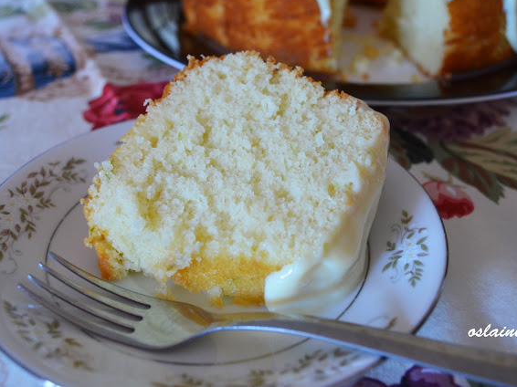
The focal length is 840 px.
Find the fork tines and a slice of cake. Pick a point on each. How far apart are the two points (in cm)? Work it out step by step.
Fork tines: at (91, 314), depth ~ 27.2 cm
Slice of cake: at (243, 186), depth ~ 30.0 cm
Difference across the image ~ 6.3 cm
Depth difference = 30.0 - 27.2 = 2.8 cm
Total distance = sqrt(difference across the image**2 + depth difference**2) = sqrt(6.3**2 + 2.8**2) = 6.9 cm
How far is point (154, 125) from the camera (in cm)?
32.2
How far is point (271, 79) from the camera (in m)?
0.341
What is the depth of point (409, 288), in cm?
27.7
